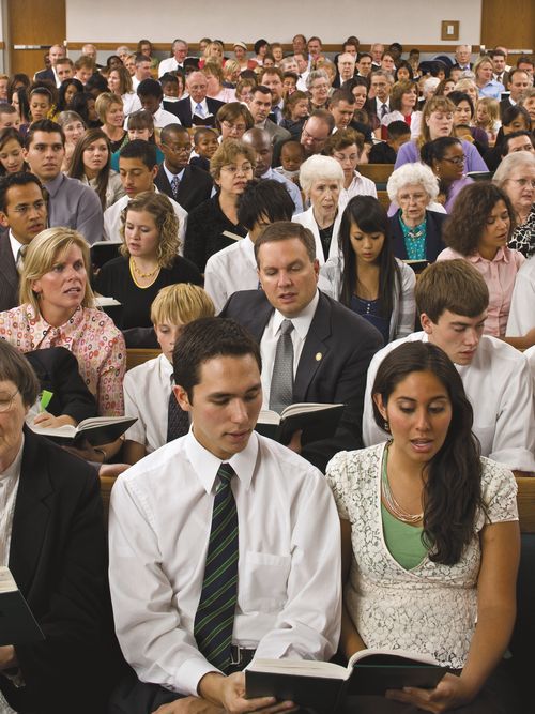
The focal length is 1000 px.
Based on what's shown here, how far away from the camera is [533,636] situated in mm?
2617

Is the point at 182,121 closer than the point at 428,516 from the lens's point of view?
No

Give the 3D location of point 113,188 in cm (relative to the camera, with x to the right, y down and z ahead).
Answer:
(-103, -113, 673)

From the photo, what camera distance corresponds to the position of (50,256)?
11.8ft

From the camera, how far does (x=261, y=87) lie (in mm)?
8938

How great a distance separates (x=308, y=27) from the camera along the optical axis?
55.7 feet

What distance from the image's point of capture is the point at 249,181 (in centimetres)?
529

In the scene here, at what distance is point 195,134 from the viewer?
798cm

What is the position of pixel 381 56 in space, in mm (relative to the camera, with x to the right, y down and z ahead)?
(1751, -4620, 15430)

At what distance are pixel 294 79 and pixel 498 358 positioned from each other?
385 inches

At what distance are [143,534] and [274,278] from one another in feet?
4.41

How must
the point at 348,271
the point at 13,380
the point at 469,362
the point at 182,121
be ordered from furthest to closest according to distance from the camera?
the point at 182,121
the point at 348,271
the point at 469,362
the point at 13,380

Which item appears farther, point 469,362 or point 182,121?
point 182,121

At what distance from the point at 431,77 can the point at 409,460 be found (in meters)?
11.6

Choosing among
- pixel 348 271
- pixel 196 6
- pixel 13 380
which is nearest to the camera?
pixel 13 380

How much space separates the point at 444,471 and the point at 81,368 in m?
1.65

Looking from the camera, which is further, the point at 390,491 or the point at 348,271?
the point at 348,271

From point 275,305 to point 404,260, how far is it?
78.4 inches

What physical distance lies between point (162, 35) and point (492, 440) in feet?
49.5

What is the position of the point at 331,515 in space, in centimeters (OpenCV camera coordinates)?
(15, 38, 241)

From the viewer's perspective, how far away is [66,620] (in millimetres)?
2320

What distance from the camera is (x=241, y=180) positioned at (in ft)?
18.9

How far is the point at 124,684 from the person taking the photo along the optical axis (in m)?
2.44
